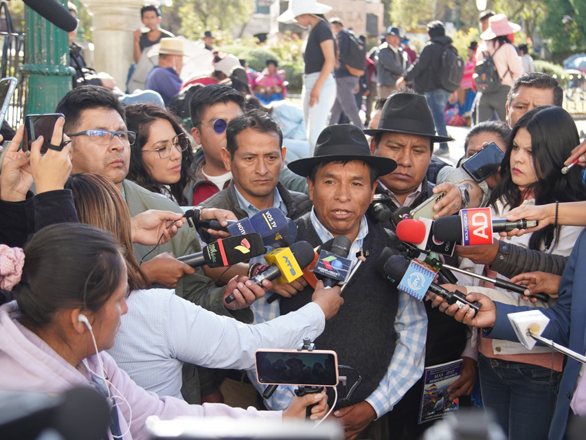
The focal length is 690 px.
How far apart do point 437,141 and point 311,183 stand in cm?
105

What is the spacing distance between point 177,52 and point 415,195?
5.71m

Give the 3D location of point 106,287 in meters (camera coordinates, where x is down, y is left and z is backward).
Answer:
(0.20, 0.55, -2.08)

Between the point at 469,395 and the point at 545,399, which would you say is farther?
the point at 469,395

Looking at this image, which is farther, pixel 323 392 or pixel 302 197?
pixel 302 197

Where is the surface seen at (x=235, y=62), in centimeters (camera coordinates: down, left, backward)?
(-240, 87, -1064)

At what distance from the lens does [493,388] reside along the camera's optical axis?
136 inches

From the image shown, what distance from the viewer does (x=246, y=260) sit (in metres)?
3.07

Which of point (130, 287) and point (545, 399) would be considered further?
point (545, 399)

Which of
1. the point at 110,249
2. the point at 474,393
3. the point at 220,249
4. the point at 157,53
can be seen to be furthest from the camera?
the point at 157,53

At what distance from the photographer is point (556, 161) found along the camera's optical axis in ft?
11.3

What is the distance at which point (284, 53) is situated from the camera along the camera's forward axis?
26152 mm

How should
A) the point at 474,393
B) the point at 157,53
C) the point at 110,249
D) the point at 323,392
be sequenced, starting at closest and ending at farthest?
the point at 110,249 < the point at 323,392 < the point at 474,393 < the point at 157,53

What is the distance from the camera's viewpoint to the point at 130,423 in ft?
7.48

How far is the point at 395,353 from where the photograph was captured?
3397mm

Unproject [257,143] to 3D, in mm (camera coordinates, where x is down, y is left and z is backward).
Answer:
(-446, 202, -4061)

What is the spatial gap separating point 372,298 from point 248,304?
672 millimetres

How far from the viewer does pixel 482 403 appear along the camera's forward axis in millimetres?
3637

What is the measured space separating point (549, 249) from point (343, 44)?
7867 mm

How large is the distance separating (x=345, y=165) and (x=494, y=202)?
87 centimetres

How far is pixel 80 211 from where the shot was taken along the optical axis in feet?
9.04

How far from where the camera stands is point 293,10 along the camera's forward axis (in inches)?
344

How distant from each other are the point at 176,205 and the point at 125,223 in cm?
95
